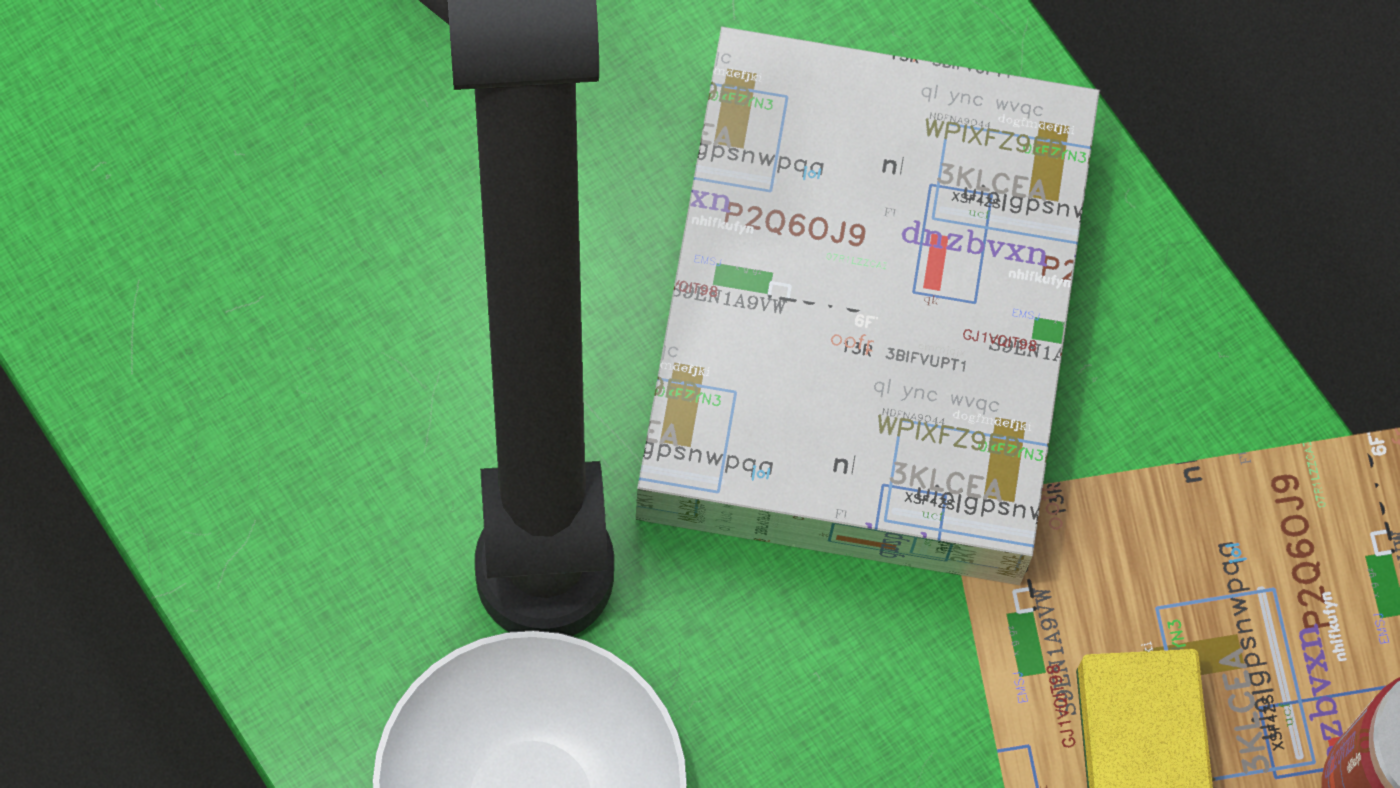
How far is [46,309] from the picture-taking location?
1.952 m

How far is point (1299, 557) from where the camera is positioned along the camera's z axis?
193.2cm

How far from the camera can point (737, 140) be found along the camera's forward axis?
1.936 meters

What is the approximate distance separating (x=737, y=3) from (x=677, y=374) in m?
0.247

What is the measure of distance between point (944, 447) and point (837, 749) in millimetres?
166

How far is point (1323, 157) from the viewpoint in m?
2.701

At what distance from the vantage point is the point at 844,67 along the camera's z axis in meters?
1.952

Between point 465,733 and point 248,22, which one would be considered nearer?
point 465,733

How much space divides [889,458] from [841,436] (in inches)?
1.08

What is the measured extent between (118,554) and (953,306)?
2.854 ft

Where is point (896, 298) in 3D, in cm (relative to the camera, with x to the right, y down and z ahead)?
(10.3, -5.0, 191.0)

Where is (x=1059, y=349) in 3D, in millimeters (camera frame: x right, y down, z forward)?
(188, -23, 1904)

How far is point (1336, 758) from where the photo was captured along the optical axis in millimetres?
1853

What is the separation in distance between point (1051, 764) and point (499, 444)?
1.174 feet

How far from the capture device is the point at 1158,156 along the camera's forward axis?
269.6 cm

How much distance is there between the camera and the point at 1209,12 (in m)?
2.735

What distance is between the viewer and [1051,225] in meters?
1.927

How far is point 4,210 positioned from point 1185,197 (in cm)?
102.7

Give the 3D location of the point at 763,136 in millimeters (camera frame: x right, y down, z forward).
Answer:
(34, -137, 1937)
